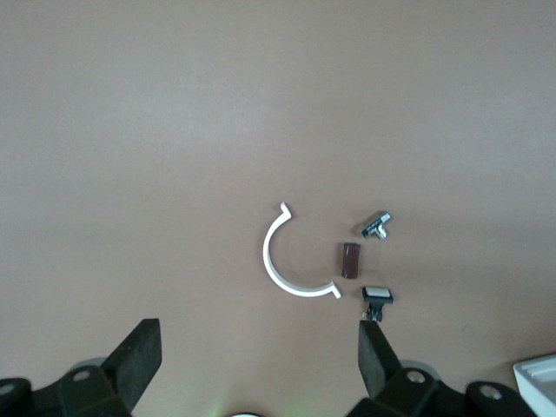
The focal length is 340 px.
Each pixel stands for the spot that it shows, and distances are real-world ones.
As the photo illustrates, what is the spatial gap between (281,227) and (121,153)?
33.0 cm

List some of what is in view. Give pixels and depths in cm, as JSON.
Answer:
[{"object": "table", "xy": [261, 356], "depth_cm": 66.6}]

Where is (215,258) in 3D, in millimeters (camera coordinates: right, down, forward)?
(-124, 88, 642)

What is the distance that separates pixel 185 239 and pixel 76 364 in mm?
372

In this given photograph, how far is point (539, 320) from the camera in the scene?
2.003ft

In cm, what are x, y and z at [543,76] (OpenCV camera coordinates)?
(43.1, -22.2, 54.8)

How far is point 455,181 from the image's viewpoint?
585 millimetres

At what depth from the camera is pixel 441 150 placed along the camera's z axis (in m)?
0.579

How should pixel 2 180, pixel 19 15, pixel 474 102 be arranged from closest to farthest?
pixel 474 102, pixel 19 15, pixel 2 180

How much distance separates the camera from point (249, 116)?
596 millimetres

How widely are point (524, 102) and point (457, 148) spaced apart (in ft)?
0.420

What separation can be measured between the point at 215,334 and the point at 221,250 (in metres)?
0.174

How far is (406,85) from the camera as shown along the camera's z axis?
1.861 feet

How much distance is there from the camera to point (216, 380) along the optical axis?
68.3 centimetres

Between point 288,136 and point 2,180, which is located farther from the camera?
point 2,180

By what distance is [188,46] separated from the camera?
58.5 cm

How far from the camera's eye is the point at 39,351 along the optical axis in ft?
2.312

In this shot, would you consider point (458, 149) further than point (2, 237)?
No
